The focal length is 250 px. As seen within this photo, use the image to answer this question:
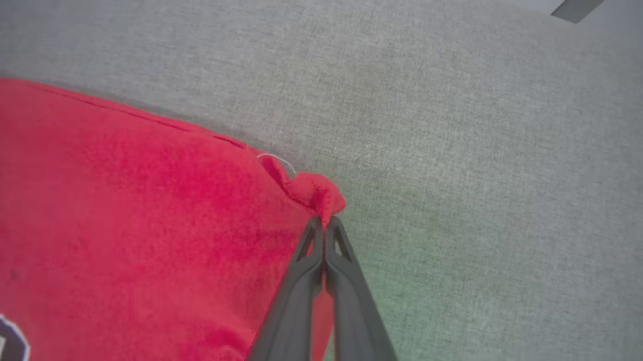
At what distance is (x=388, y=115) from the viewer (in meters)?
0.147

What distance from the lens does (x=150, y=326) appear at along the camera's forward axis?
11.3 cm

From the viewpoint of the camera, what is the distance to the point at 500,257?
13.4 cm

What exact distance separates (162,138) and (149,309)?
0.084m

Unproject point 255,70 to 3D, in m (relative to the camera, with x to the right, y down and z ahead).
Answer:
(-0.040, -0.067, 0.150)

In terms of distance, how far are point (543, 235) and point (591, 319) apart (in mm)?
54

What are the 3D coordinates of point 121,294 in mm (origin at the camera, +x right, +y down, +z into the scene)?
(-95, 55, 115)

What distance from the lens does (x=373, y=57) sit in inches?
6.12

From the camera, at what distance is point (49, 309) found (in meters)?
0.113

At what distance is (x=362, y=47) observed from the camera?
0.157 metres

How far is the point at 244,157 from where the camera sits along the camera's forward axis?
125 millimetres

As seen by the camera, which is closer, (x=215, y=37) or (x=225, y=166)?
(x=225, y=166)

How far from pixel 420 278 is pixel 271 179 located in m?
0.094

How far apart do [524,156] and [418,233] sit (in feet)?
0.268

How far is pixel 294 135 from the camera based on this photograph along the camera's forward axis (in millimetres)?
142

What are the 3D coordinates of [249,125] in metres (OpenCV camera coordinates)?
(-0.041, -0.031, 0.142)

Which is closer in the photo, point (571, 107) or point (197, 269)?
point (197, 269)

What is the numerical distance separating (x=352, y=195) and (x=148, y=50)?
0.504 feet

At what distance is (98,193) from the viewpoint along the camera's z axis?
0.401 ft

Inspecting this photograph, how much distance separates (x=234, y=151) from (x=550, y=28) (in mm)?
233

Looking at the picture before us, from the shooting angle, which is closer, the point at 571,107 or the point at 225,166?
the point at 225,166
